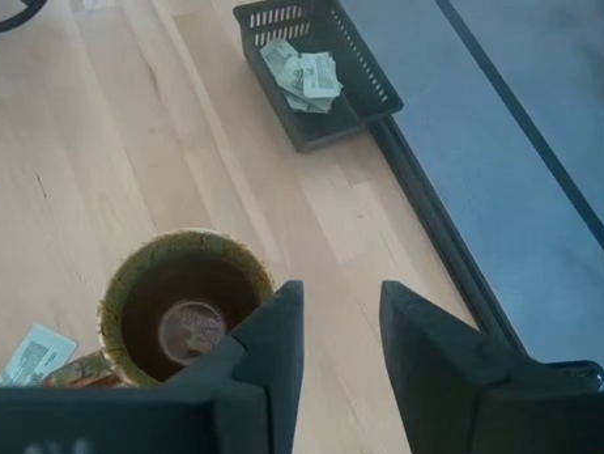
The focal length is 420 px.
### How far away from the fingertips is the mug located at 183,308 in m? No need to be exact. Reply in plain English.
0.25 metres.

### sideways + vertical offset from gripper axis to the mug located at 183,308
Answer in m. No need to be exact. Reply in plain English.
Move 0.10 metres left and 0.12 metres down.

